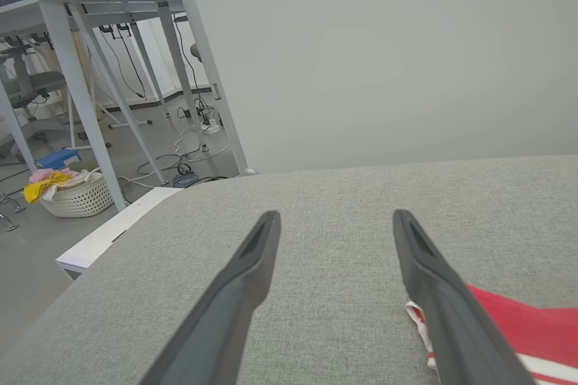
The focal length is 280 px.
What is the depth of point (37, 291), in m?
0.876
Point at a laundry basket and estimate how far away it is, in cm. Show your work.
Location: (80, 202)
Edges: (70, 188), (86, 216)
Span in pixels = sqrt((86 - 70)^2 + (216 - 188)^2) = 32 px
True span ≈ 12.9 cm
Distance from the camera = focal length * true span / span in pixels = 280 * 12.9 / 32 = 112.9 cm
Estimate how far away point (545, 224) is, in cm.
25.5
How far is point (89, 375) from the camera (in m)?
0.207
